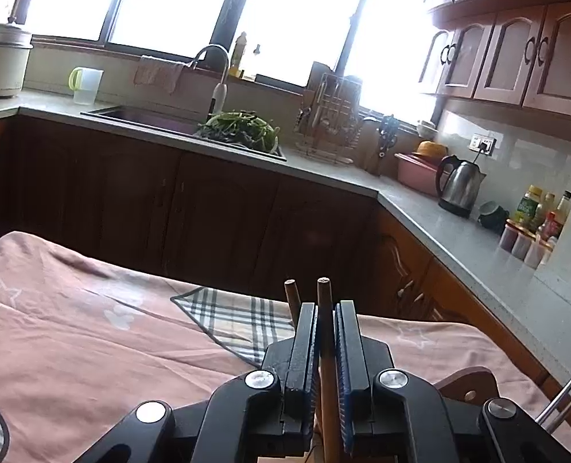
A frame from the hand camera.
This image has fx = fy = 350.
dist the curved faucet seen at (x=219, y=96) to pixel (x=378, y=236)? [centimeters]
91.7 centimetres

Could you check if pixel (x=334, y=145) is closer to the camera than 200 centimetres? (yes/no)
Yes

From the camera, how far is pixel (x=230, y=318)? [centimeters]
43.5 centimetres

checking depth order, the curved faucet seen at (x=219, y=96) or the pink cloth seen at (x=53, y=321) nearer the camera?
The pink cloth

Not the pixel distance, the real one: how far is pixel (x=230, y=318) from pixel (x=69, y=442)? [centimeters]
25.9 centimetres

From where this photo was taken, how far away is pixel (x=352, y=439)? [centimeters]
7.0 centimetres

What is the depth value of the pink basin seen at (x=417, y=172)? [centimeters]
156.5 centimetres

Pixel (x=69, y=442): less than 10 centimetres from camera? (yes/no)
No

